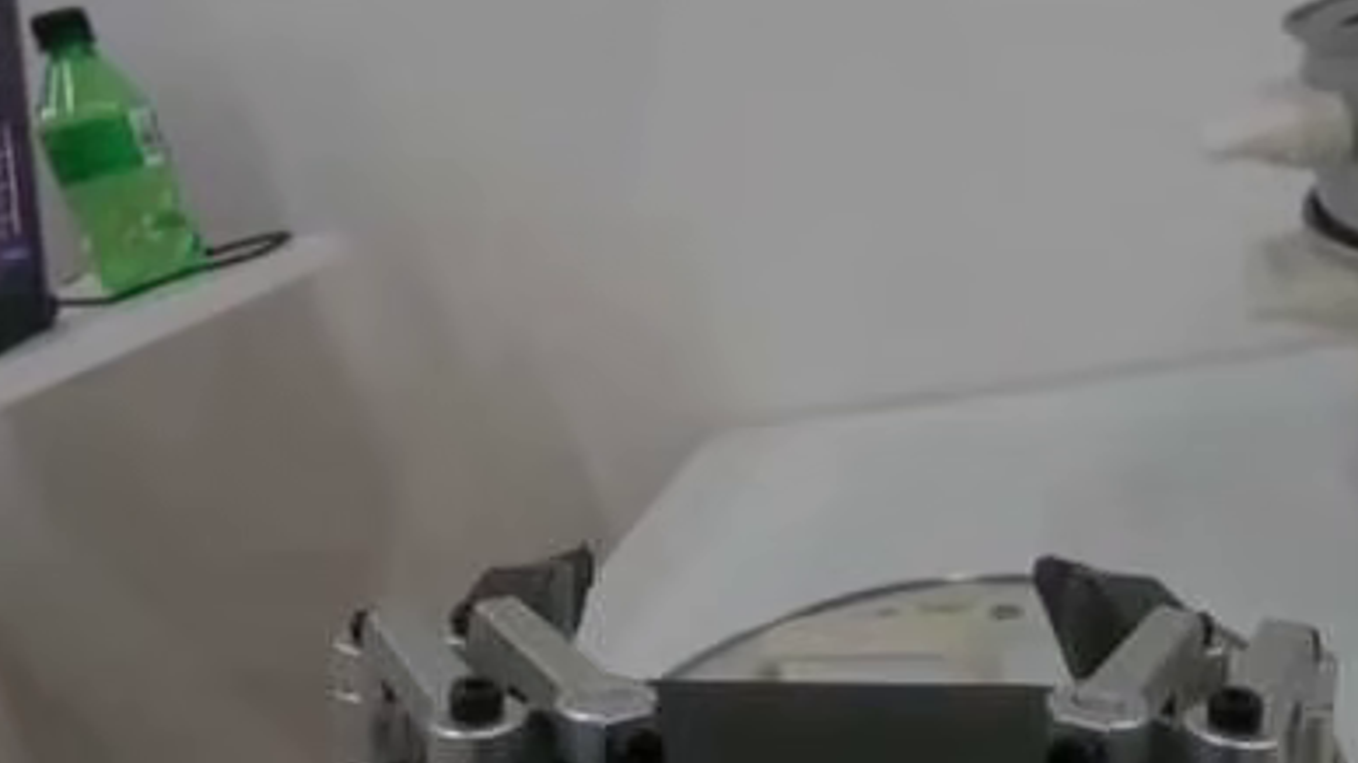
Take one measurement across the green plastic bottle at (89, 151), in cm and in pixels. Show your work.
Actual span ≈ 6.2 cm
Edge pixels: (50, 166), (155, 127)
Span in pixels = sqrt((155 - 50)^2 + (166 - 127)^2) = 112 px
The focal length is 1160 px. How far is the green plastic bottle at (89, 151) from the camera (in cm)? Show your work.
Depth = focal length * actual span / span in pixels = 1160 * 6.2 / 112 = 64.2 cm
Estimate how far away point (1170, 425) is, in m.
0.652
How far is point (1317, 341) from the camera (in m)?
0.696
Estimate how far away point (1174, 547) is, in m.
0.524
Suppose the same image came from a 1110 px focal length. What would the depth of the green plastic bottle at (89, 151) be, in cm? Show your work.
Depth = focal length * actual span / span in pixels = 1110 * 6.2 / 112 = 61.4 cm
